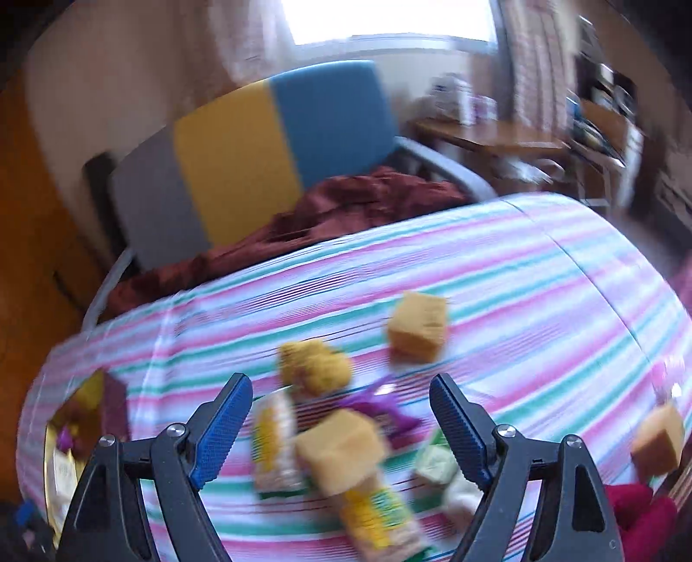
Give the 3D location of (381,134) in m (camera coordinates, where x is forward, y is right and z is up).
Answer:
(0.774, 0.140, 0.572)

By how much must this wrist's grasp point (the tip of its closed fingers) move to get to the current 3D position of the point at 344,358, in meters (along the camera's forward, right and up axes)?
(0.111, 0.002, -0.016)

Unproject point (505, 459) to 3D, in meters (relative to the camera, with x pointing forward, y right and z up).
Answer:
(0.056, 0.048, -0.046)

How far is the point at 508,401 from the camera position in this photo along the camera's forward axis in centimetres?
20.2

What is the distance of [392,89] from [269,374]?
1.247 metres

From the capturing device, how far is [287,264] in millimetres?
417

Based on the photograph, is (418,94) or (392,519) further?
(418,94)

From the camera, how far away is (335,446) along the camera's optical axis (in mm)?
164

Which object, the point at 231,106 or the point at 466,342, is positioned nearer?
the point at 466,342

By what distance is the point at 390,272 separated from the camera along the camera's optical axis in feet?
1.170

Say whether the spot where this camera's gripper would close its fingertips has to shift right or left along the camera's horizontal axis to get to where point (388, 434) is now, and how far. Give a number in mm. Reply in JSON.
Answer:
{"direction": "right", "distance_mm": 39}

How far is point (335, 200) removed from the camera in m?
0.556

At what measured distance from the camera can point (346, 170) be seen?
827 mm

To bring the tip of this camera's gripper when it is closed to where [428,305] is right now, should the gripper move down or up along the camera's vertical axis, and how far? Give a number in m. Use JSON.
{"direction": "up", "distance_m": 0.033}

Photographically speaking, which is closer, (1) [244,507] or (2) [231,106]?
(1) [244,507]

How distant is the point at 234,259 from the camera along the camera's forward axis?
1.468 ft

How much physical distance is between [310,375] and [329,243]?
266mm

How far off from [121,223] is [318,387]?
1.107m

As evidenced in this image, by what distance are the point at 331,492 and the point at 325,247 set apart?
35.5 cm

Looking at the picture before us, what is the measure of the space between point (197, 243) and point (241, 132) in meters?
0.441

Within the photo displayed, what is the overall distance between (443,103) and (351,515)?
1.292 metres

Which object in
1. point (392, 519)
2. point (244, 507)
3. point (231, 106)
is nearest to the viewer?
point (392, 519)

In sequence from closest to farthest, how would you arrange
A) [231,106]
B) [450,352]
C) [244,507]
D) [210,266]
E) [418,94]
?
[244,507] → [450,352] → [210,266] → [231,106] → [418,94]

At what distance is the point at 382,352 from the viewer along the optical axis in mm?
277

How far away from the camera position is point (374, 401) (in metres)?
0.208

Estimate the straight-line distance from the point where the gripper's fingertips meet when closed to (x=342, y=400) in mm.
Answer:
109

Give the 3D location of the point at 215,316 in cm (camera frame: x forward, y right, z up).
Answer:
(36.8, -18.8, -2.2)
